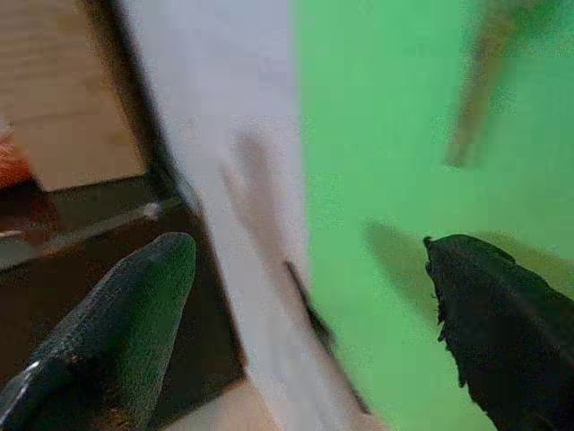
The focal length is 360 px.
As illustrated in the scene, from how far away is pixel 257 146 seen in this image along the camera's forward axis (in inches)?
10.12

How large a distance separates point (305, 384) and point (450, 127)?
0.383m

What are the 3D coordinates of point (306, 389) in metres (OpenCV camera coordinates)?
(0.022, 0.204, 0.417)

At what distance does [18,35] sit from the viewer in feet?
1.531

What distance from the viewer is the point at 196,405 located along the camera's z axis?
0.852 meters

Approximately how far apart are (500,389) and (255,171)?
0.232m

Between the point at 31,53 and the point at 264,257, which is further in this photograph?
the point at 31,53

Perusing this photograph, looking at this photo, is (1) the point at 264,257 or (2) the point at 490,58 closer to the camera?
(2) the point at 490,58

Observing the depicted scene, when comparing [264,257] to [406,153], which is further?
[264,257]

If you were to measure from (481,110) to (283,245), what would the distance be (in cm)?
21.7

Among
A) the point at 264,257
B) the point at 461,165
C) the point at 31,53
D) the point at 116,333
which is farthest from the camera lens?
the point at 31,53

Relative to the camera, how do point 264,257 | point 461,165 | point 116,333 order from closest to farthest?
point 116,333, point 461,165, point 264,257

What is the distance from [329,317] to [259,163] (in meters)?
0.123

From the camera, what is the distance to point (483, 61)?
80 millimetres

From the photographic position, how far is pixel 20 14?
0.456 metres

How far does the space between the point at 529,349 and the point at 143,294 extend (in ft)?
0.234

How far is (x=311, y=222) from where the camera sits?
224 mm

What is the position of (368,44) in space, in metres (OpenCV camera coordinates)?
(0.026, -0.053, 0.115)

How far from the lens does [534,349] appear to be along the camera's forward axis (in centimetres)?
6.3

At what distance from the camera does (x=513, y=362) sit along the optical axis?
0.068 m

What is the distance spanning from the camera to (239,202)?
35.7cm

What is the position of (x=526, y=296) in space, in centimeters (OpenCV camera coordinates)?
(4.4, 1.6, 6.7)

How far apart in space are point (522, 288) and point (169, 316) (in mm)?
72
